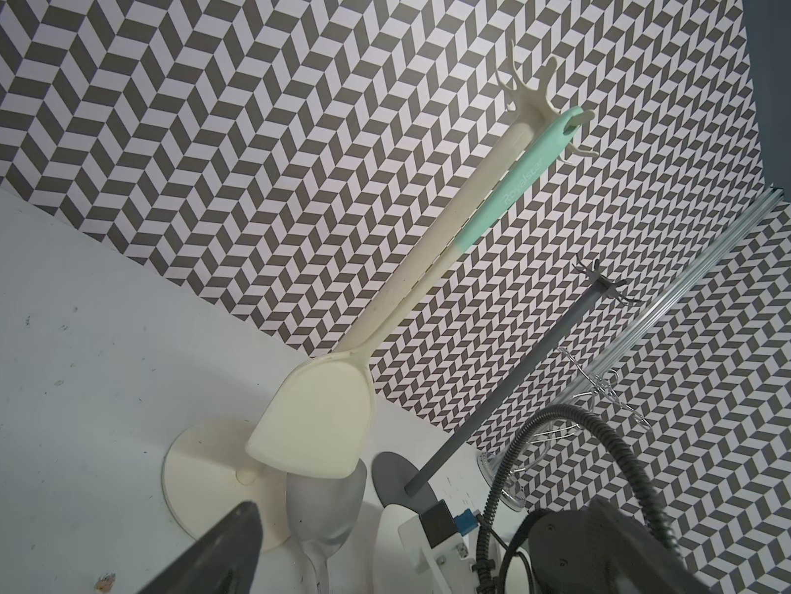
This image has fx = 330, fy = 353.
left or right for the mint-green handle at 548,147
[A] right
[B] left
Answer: A
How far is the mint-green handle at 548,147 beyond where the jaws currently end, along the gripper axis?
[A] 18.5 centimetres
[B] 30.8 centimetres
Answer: A
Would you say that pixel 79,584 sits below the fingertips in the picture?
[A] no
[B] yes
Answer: B
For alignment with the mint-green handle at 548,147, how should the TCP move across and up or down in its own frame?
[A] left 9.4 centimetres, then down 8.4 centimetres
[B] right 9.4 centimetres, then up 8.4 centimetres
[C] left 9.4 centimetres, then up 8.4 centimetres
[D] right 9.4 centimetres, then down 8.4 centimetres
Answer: B
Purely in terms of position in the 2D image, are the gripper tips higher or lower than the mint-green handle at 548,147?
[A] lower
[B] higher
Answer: A
